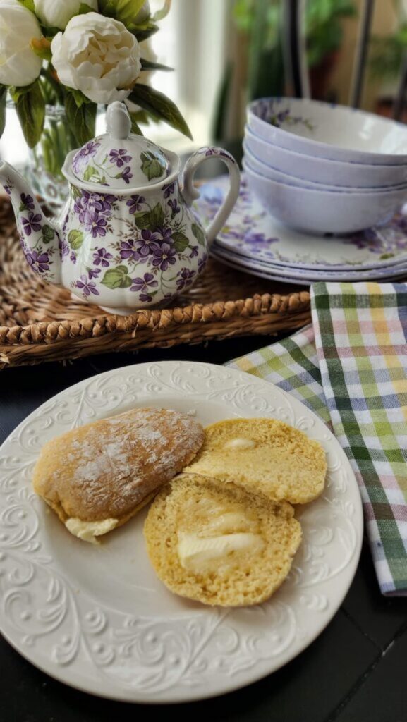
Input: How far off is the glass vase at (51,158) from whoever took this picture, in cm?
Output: 83.6
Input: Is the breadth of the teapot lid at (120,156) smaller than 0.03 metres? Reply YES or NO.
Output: NO.
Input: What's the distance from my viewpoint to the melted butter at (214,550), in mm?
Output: 521
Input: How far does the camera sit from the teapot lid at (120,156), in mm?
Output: 652
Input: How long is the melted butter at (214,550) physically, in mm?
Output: 53
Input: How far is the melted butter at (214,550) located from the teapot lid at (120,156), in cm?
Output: 31.5
